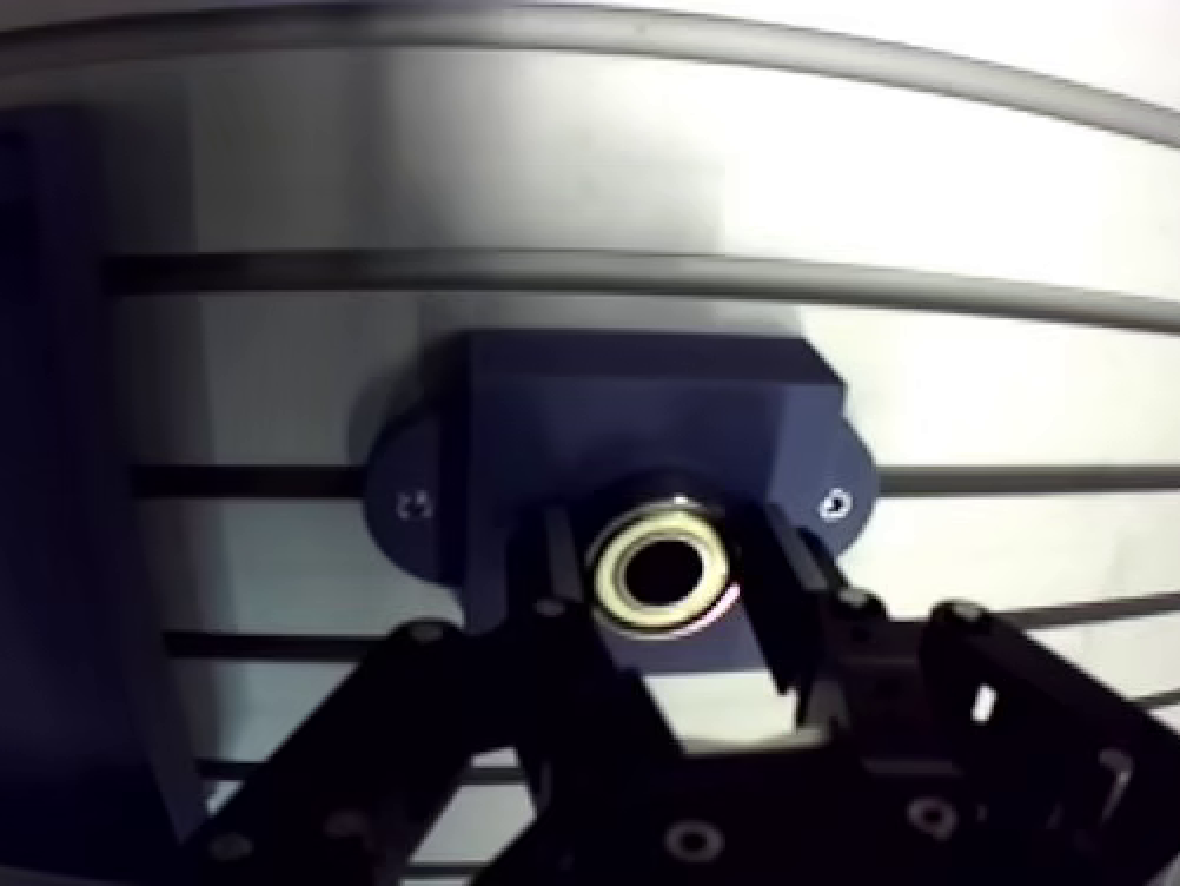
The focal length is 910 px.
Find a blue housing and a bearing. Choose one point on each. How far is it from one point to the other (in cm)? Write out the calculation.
Blue housing: at (644, 401), depth: about 16.9 cm
Bearing: at (663, 576), depth: about 17.9 cm
Offset in the image plane: about 3.5 cm
Depth offset = 17.9 - 16.9 = 1.0 cm
Distance = sqrt(offset in the image plane^2 + depth offset^2) = sqrt(3.5^2 + 1.0^2) = 3.6 cm
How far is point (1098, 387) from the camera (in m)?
0.20
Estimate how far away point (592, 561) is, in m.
0.17
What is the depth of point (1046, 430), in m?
0.21
